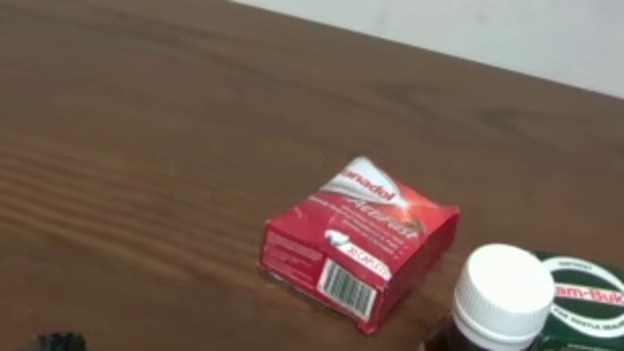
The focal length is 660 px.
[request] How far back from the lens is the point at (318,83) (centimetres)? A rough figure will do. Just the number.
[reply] 52
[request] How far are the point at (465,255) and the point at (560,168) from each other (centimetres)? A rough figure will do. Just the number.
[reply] 14
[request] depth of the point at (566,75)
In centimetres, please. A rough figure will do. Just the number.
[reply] 59
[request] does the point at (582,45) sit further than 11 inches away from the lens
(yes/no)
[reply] Yes.
